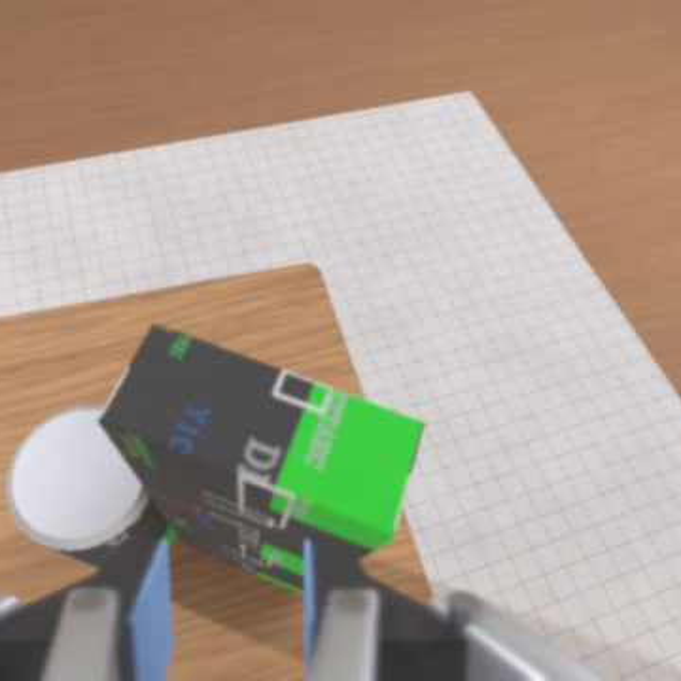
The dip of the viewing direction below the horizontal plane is 61°.
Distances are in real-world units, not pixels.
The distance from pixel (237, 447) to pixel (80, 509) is 13.3 centimeters.
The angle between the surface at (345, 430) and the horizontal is 0°.
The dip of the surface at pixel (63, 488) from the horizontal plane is 0°.
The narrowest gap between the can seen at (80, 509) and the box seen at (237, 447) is 0.6 centimeters.
